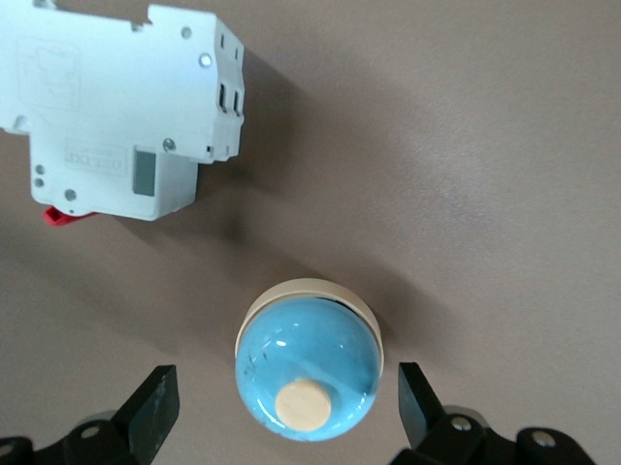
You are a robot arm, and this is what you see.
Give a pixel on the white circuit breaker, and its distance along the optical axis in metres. (x=125, y=110), 0.12 m
